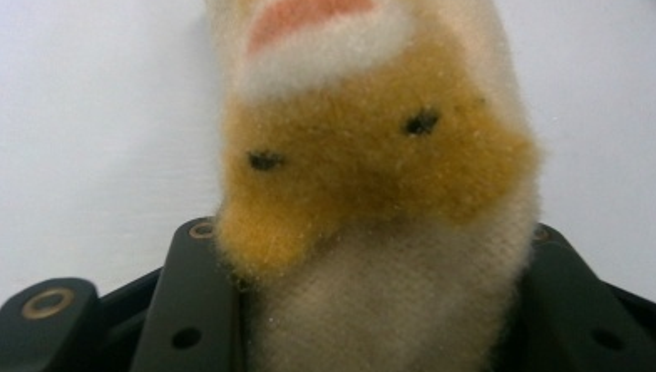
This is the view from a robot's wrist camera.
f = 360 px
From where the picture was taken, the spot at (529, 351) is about 61 millimeters away.
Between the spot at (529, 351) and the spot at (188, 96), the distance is 127 millimeters.
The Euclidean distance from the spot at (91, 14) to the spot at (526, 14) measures 174 millimeters.
